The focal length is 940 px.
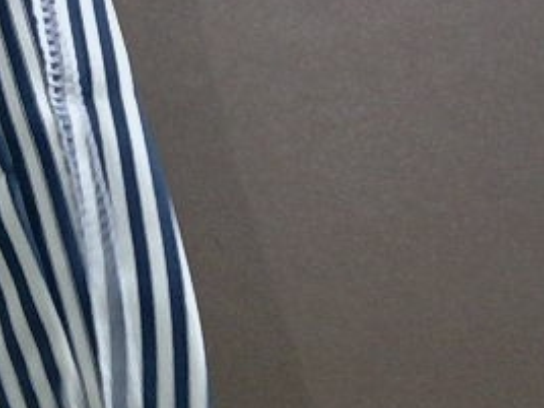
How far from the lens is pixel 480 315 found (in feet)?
0.660

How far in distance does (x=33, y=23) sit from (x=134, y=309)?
6.7cm

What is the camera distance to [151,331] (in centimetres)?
18.0

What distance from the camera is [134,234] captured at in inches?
7.32

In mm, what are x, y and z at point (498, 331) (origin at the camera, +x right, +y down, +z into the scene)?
(46, 26, 200)

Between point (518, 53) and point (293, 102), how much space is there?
0.052 meters

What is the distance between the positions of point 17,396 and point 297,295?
0.206 feet

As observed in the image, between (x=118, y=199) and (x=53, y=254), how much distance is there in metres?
0.017

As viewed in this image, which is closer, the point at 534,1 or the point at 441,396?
the point at 441,396

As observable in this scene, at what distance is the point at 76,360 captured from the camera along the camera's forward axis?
0.178 metres

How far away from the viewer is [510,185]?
212 mm

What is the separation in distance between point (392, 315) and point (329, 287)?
0.046 ft

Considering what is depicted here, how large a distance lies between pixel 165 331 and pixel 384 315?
0.048 metres

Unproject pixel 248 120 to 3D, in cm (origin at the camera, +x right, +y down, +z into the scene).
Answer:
(-0.6, -1.9, 21.9)

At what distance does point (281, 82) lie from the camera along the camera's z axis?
0.223 meters

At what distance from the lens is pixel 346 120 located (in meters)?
0.219

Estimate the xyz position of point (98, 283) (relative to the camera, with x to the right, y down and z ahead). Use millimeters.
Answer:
(-34, 16, 182)

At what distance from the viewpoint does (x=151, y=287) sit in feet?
0.600

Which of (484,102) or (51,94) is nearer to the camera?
(51,94)

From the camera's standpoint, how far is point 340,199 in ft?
0.693
